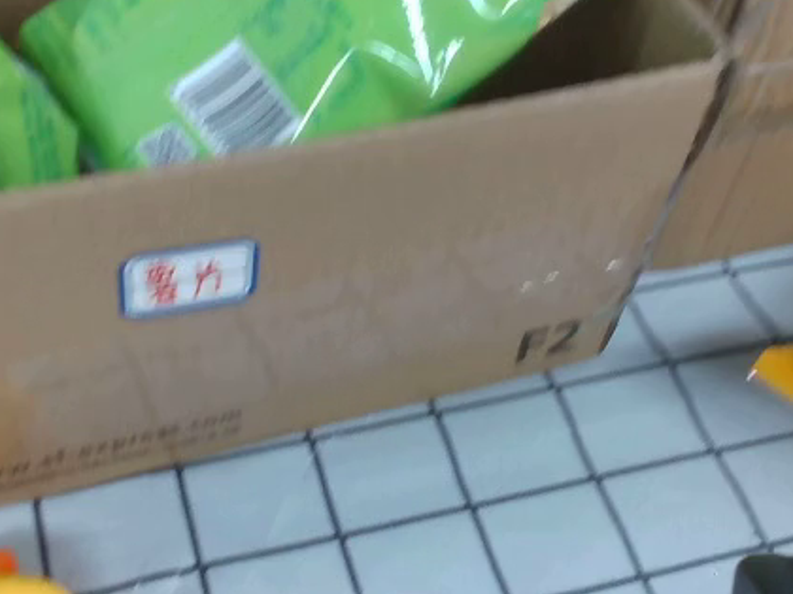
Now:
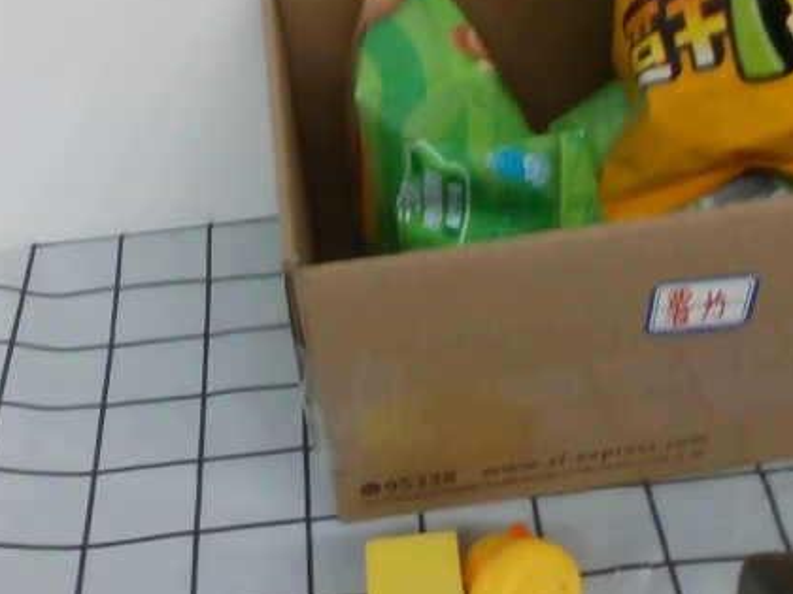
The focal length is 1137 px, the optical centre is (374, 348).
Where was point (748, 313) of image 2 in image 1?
[252, 284]
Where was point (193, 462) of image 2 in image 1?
out of view
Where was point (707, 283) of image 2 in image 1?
[192, 254]
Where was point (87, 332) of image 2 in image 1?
out of view
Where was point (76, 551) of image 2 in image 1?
out of view
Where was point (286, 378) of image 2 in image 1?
out of view
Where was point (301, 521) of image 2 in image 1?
out of view
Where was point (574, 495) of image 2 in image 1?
[91, 489]
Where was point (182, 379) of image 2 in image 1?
out of view
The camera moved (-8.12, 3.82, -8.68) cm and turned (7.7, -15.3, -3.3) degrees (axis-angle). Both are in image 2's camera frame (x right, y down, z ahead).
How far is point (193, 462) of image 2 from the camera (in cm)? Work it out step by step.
Same point in image 1: out of view, so can't triangulate
Estimated depth ≈ 52.2 cm
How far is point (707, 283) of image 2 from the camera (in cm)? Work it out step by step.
Same point in image 1: (192, 254)
Lens distortion: small
Without the rotation = (192, 254) rotated by (-7.7, 15.3, 3.3) degrees = (499, 407)
Disparity in x = 499 - 707 = -208 px
Pixels from centre = 499 - 374 = 125 px
Depth = (focal length × move right - pixels from centre × move ahead) / disparity = (1137 × (-8.12) - 125 × (-8.68)) / (-208) = (-9232.44 - (-1085)) / (-208) = -8147.44 / (-208) = 39.2 cm
